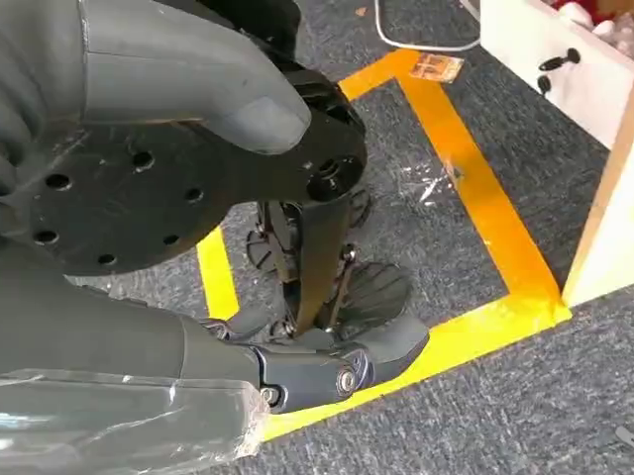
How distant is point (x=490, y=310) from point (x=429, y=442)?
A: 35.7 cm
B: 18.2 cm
B
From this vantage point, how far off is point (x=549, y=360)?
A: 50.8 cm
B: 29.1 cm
A
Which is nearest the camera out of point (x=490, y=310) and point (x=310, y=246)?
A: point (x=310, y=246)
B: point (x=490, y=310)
A
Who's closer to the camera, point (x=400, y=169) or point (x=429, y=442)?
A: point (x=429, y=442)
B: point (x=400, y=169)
A
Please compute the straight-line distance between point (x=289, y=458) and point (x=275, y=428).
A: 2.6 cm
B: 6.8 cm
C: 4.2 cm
C
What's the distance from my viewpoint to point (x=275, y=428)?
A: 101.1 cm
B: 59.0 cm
B
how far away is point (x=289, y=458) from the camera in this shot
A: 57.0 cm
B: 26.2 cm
A
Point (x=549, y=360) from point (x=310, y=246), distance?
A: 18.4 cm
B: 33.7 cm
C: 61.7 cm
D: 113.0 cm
B
